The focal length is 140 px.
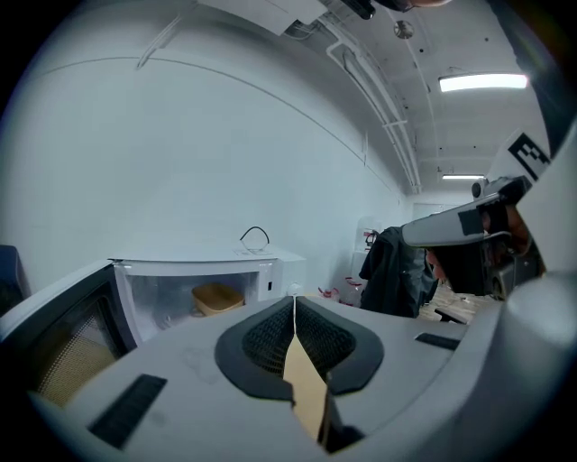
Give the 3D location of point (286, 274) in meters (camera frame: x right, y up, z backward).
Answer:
(-0.010, -0.107, -0.317)

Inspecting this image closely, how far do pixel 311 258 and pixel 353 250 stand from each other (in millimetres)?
795

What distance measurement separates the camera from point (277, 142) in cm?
88.4

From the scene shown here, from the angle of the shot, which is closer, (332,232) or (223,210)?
(223,210)

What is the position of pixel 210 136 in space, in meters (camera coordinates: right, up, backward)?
(-0.453, 0.530, -0.617)

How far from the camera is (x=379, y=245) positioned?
0.695 m

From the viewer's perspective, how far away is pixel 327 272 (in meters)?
1.381

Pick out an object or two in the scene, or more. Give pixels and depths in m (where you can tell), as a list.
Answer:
- tan container (218, 297): 0.400 m
- microwave (198, 280)

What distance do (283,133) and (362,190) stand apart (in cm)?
132.7

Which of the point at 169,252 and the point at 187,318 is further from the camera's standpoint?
the point at 187,318

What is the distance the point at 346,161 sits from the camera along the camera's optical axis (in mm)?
1424

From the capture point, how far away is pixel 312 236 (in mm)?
1187

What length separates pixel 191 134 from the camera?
55.1cm

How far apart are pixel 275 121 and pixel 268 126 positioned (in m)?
0.094

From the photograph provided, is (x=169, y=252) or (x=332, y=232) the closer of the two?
(x=169, y=252)

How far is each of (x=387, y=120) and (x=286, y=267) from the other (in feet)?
7.591

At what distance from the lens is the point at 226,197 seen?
728 millimetres

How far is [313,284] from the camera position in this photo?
1.263 m
